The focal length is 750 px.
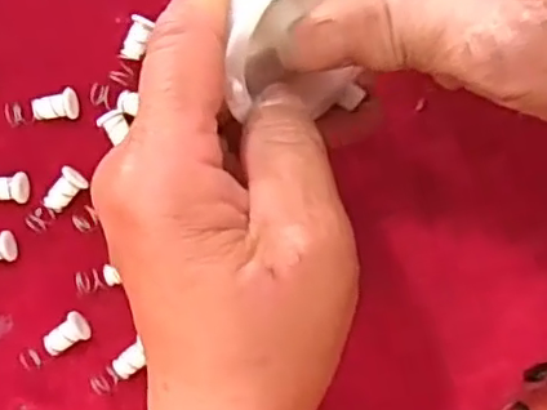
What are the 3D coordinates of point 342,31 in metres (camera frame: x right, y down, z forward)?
(0.018, -0.045, 0.196)

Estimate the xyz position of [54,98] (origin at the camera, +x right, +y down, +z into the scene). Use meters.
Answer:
(-0.083, -0.040, 0.277)

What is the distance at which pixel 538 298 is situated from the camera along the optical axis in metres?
0.27

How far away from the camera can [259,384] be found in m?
0.18

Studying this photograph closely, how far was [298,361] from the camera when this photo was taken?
0.18 metres

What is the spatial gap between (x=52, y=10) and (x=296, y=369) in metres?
0.18

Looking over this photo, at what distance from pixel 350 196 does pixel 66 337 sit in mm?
116

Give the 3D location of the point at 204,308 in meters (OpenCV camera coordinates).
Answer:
(-0.016, 0.024, 0.173)

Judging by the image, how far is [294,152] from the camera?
192mm

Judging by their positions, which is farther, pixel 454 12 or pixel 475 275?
pixel 475 275

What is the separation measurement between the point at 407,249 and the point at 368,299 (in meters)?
0.02

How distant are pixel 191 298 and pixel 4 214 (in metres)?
0.14

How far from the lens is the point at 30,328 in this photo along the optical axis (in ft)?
0.94

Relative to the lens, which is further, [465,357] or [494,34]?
[465,357]

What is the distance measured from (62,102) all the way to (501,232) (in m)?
0.17

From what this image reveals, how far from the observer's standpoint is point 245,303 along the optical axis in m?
0.17

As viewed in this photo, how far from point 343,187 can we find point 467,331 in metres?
0.07

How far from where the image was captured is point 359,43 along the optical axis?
7.71 inches

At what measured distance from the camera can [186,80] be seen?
0.589 ft

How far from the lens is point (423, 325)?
0.888 ft

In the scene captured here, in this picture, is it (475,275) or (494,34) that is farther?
(475,275)
